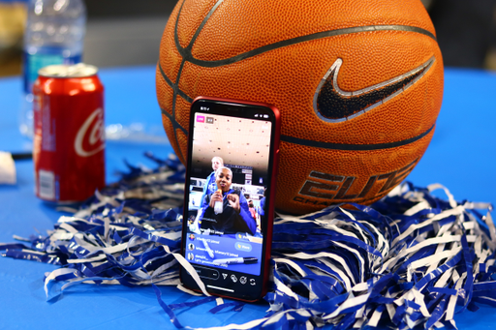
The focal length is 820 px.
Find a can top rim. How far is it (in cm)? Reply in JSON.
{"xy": [68, 71], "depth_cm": 75.7}
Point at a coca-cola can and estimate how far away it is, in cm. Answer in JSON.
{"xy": [68, 133], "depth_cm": 74.7}
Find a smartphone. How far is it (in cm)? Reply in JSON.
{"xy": [231, 195], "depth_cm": 61.4}
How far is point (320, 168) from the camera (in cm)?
62.1
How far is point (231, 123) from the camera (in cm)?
61.2
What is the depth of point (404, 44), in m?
0.623
